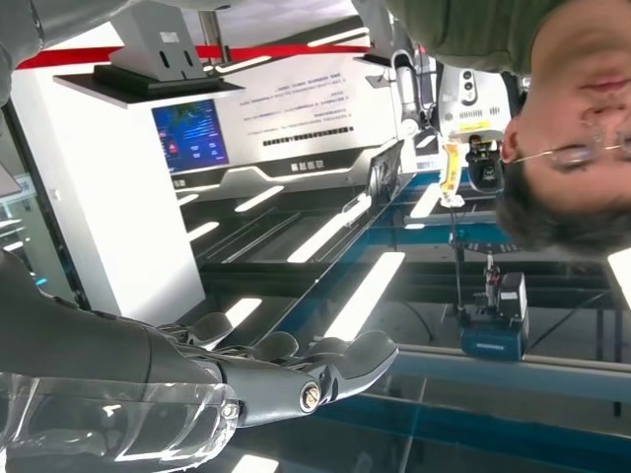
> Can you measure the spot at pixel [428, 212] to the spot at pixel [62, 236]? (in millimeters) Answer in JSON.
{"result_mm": 3265}
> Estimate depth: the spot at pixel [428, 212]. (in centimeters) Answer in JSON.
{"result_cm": 431.8}
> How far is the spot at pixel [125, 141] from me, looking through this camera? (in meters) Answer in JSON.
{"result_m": 2.986}
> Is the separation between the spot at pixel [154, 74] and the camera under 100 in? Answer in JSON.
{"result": true}
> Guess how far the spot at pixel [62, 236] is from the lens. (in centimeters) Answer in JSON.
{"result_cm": 293.6}
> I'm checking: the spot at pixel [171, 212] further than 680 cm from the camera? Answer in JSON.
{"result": false}
